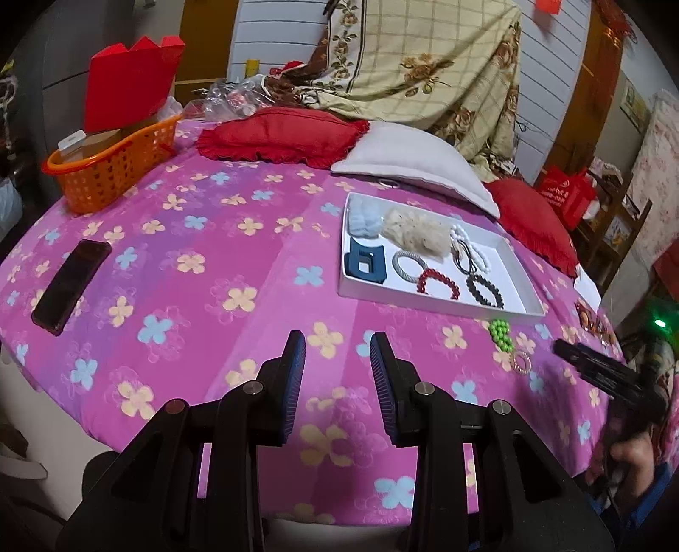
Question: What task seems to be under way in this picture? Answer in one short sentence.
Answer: Bracelets and other small accessories seem to be getting gathered into a white tray.

Question: Does the draped floral blanket at pixel column 429, row 63 lie farther from the camera than the white pillow at pixel column 411, row 159? True or false?
Answer: true

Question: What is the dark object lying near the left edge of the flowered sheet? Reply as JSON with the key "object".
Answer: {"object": "smartphone"}

Question: Of the bed at pixel column 221, row 263 and the surface at column 438, row 149, which sits deeper in the scene?
Answer: the surface at column 438, row 149

Question: What distance separates the surface at column 400, row 240 from the camera in centimetres?
Answer: 39.7 cm

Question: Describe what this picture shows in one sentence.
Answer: Black grippers are held over a bed with a purple flowered sheet, where a white tray of accessories sits near red and white pillows, an orange basket and a phone.

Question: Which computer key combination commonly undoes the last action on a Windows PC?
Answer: Ctrl + Z

